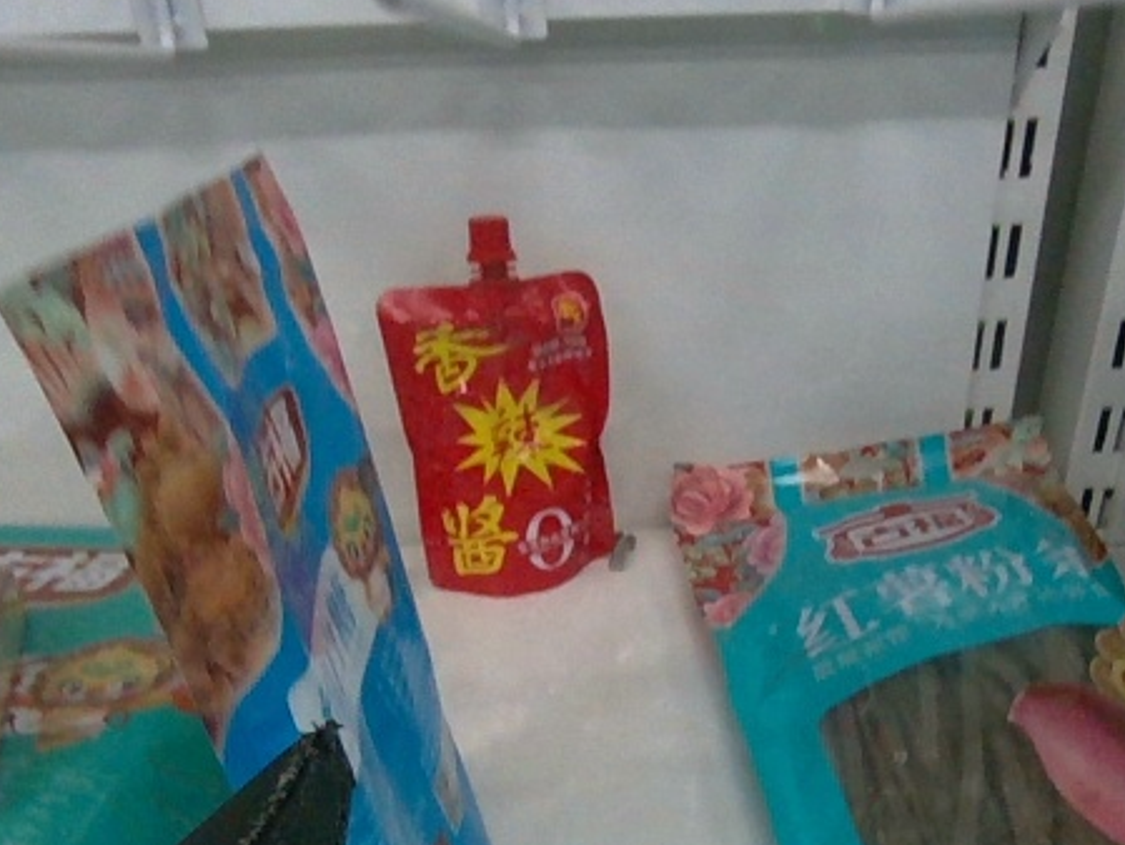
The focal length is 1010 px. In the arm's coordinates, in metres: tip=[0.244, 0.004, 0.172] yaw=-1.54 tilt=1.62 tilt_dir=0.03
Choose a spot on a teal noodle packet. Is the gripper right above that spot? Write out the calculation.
Teal noodle packet: pixel (970, 798)
Going straight down, the gripper lands: below the picture
Gap right in the picture ≈ 0.086 m
Gap up in the picture ≈ 0.167 m
Picture right, in the arm's axes = (cos(yaw), sin(yaw)) = (cos(-1.54), sin(-1.54)) = (0.031, -1.000)
Picture up, in the arm's axes = (-sin(yaw), cos(yaw)) = (1.000, 0.031)
Move = gap right * picture right + gap up * picture up = 0.086 * (0.031, -1.000) + 0.167 * (1.000, 0.031) = (0.170, -0.081) m
Target = tip + move = (0.244, 0.004) + (0.170, -0.081) = (0.414, -0.077) m
Length of the move = sqrt(0.170^2 + (-0.081)^2) = 0.188 m
Lined up (within 0.02 m)? 0.188 >= 0.02, so no
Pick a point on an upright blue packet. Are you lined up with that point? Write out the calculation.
Upright blue packet: pixel (271, 572)
Going straight down, the gripper lands: below the picture
Gap right in the picture ≈ -0.089 m
Gap up in the picture ≈ 0.101 m
Picture right, in the arm's axes = (cos(yaw), sin(yaw)) = (cos(-1.54), sin(-1.54)) = (0.031, -1.000)
Picture up, in the arm's axes = (-sin(yaw), cos(yaw)) = (1.000, 0.031)
Move = gap right * picture right + gap up * picture up = -0.089 * (0.031, -1.000) + 0.101 * (1.000, 0.031) = (0.098, 0.092) m
Target = tip + move = (0.244, 0.004) + (0.098, 0.092) = (0.342, 0.096) m
Length of the move = sqrt(0.098^2 + 0.092^2) = 0.134 m
Lined up (within 0.02 m)? 0.134 >= 0.02, so no
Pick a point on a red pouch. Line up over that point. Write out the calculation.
Red pouch: pixel (499, 435)
Going straight down, the gripper lands: below the picture
Gap right in the picture ≈ -0.086 m
Gap up in the picture ≈ 0.358 m
Picture right, in the arm's axes = (cos(yaw), sin(yaw)) = (cos(-1.54), sin(-1.54)) = (0.031, -1.000)
Picture up, in the arm's axes = (-sin(yaw), cos(yaw)) = (1.000, 0.031)
Move = gap right * picture right + gap up * picture up = -0.086 * (0.031, -1.000) + 0.358 * (1.000, 0.031) = (0.355, 0.097) m
Target = tip + move = (0.244, 0.004) + (0.355, 0.097) = (0.599, 0.101) m
Length of the move = sqrt(0.355^2 + 0.097^2) = 0.368 m
Lined up before moving (within 0.02 m)? 0.368 >= 0.02, so no
